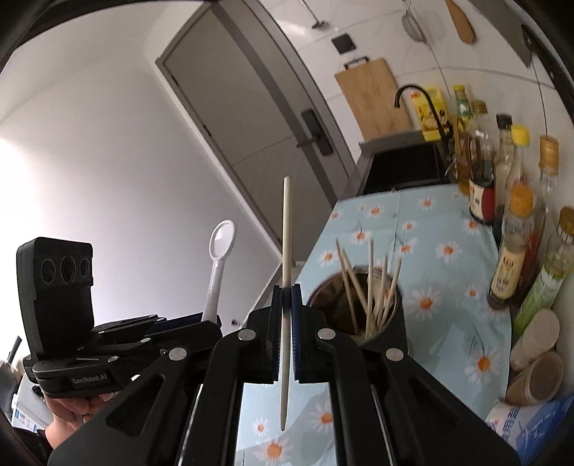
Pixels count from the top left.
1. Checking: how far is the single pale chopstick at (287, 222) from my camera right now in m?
approximately 0.120 meters
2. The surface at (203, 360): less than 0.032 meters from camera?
no
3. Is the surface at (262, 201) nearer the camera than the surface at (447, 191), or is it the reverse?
the surface at (447, 191)
